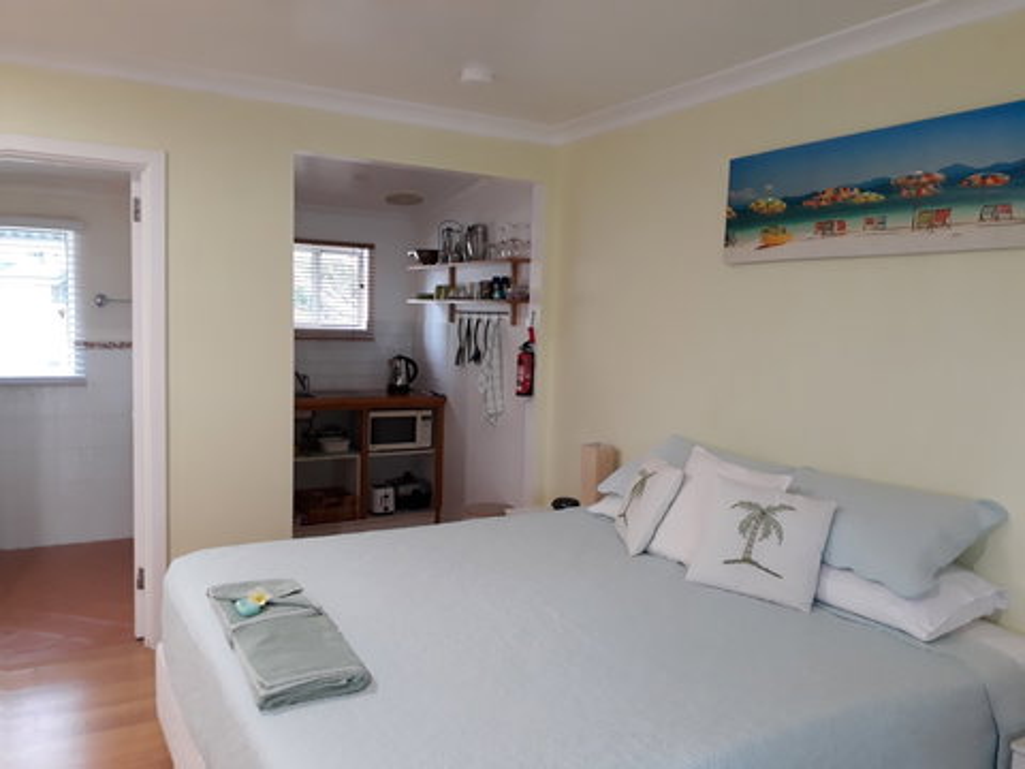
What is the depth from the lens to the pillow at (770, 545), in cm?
240.4
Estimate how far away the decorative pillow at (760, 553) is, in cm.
240.4
